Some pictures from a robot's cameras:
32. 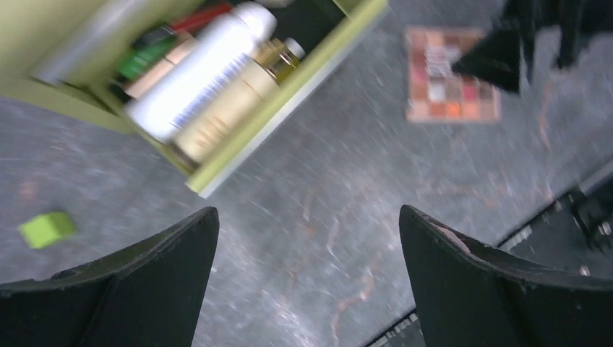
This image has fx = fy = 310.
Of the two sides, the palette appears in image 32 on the right.
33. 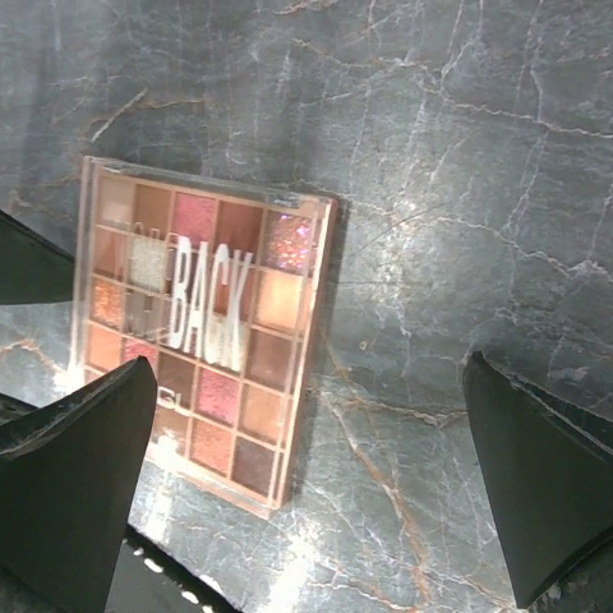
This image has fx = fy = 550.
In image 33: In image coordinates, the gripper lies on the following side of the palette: right.
